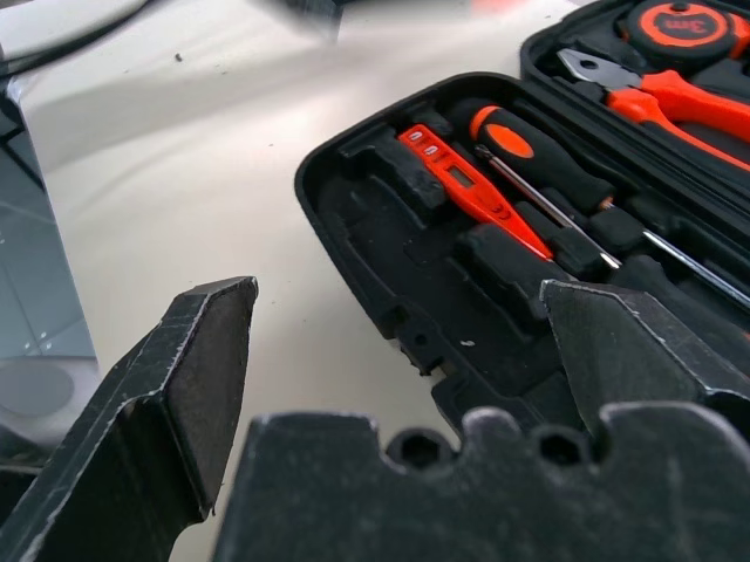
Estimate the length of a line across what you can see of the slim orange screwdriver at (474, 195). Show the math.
True span ≈ 1.9 cm
Opposite edges: (461, 209), (489, 182)
Span in pixels = √((489 − 461)² + (209 − 182)²) = 39 px
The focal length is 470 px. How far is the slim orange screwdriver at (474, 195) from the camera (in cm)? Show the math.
Depth = focal length × true span / span in pixels = 470 × 1.9 / 39 = 22.9 cm
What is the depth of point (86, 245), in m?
0.256
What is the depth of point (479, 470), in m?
0.047
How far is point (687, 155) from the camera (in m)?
0.207
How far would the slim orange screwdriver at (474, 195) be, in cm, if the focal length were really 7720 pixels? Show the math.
Depth = focal length × true span / span in pixels = 7720 × 1.9 / 39 = 376.1 cm
